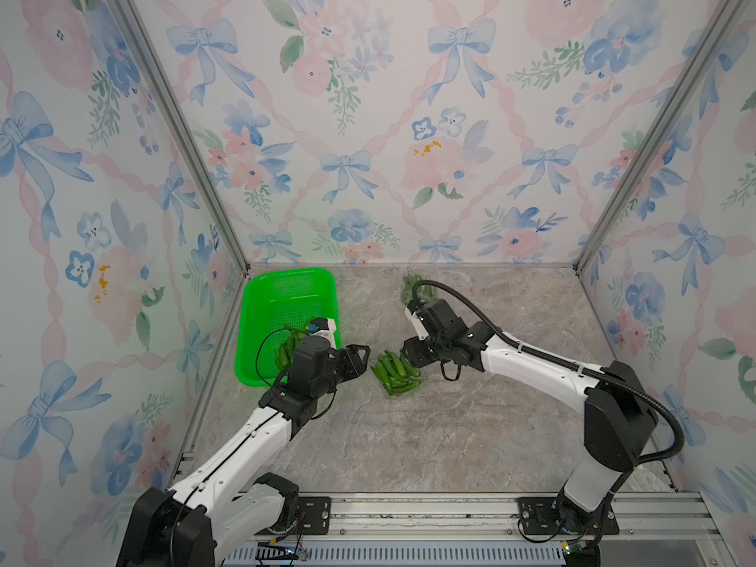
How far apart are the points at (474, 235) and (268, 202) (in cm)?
66.3
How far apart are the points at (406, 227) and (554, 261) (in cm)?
55.3
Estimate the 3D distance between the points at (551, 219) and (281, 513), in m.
1.08
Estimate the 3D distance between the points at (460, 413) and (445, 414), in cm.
4.0
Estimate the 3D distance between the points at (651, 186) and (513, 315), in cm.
49.7
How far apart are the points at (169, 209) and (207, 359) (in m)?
0.44
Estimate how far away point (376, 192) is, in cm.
105.1
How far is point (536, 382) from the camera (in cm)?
54.2
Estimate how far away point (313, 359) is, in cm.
60.8
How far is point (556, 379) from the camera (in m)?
0.51
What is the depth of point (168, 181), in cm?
86.5
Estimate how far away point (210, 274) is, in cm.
107.3
